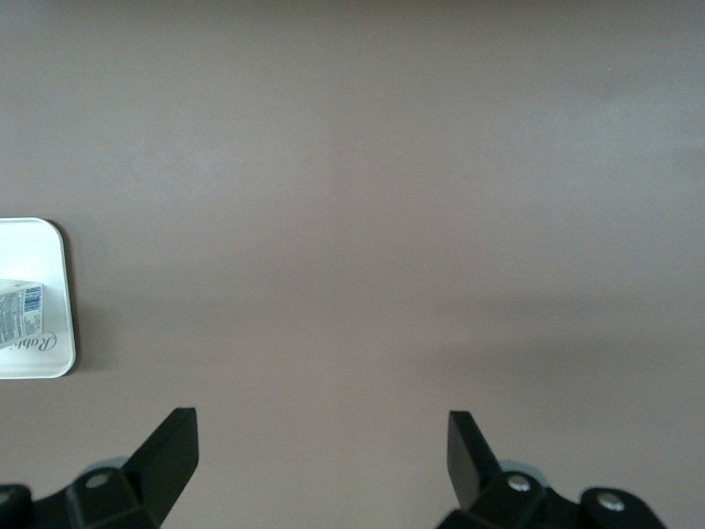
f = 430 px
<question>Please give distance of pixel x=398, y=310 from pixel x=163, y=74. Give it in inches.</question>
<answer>My estimate is 16.9 in.</answer>
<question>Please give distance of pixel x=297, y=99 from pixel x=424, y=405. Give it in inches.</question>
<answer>My estimate is 17.4 in.</answer>
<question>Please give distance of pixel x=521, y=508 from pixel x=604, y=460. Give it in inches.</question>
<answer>My estimate is 25.1 in.</answer>
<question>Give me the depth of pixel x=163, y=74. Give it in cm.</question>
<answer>The camera is 53.9 cm from pixel x=163, y=74.</answer>
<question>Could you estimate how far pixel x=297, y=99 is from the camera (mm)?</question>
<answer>Approximately 542 mm.</answer>
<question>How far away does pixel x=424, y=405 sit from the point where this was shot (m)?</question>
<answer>0.594 m, roughly.</answer>
